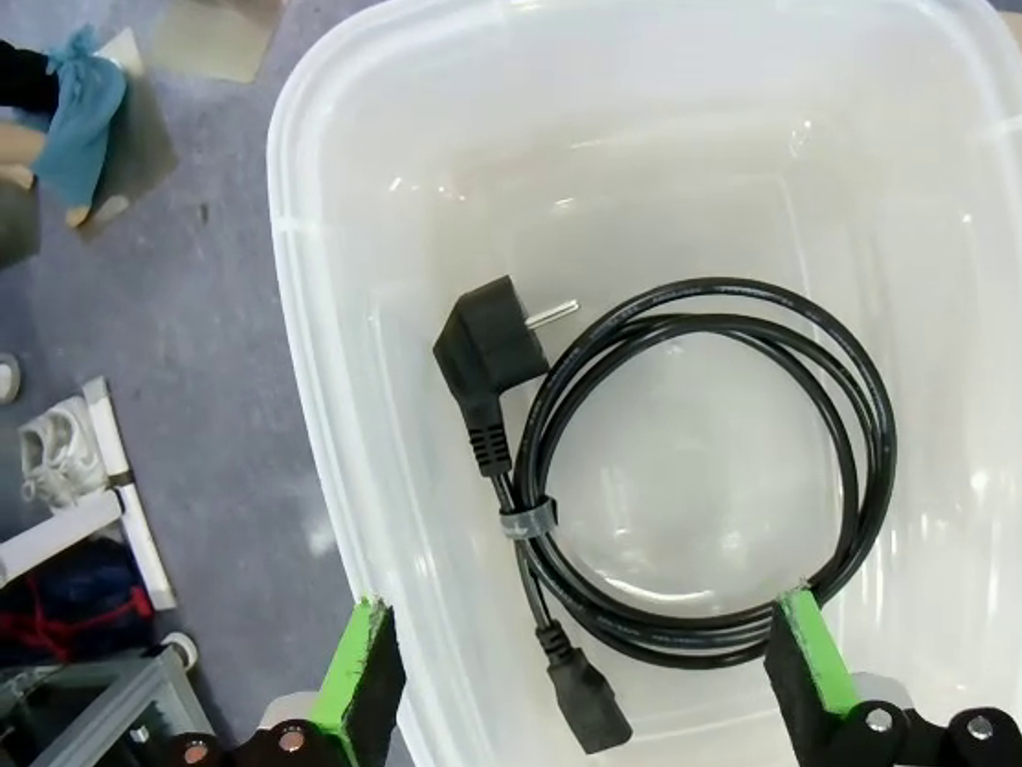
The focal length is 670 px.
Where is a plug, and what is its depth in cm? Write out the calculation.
Location: (584, 698)
Edges: (557, 698), (601, 675)
Size in pixels = sqrt((601 - 557)^2 + (698 - 675)^2) = 50 px
Real size ≈ 2.1 cm
Depth = focal length * real size / size in pixels = 670 * 2.1 / 50 = 28.1 cm
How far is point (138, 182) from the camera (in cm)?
104.7
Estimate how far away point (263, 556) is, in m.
1.200
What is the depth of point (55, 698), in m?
1.007
